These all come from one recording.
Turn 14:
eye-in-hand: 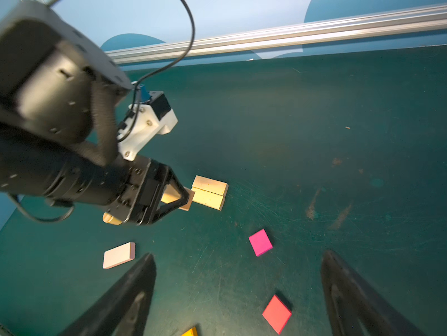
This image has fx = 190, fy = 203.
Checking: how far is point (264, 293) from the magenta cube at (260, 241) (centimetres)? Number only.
7
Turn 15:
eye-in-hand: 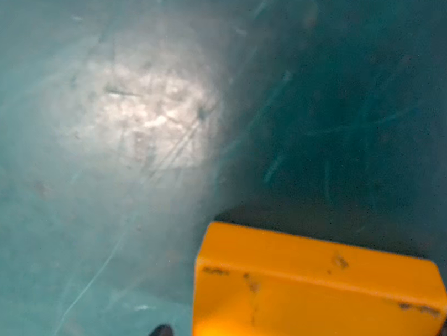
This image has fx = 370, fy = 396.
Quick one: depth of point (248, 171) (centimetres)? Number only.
9
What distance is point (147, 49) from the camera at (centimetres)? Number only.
8
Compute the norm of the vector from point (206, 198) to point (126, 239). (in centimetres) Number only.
3
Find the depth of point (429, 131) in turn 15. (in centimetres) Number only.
8
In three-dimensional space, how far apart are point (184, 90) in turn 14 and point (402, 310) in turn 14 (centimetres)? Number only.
62
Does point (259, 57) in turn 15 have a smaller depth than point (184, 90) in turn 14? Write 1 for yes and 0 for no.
1
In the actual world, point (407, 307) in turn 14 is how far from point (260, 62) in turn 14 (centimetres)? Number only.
55
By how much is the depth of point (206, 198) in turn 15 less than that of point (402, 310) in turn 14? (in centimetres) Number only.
15
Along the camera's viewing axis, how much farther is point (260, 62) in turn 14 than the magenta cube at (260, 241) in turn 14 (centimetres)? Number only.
20
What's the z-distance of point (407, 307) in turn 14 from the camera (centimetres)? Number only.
25
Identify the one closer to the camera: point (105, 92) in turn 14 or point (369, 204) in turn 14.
point (105, 92) in turn 14
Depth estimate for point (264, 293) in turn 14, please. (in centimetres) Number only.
30
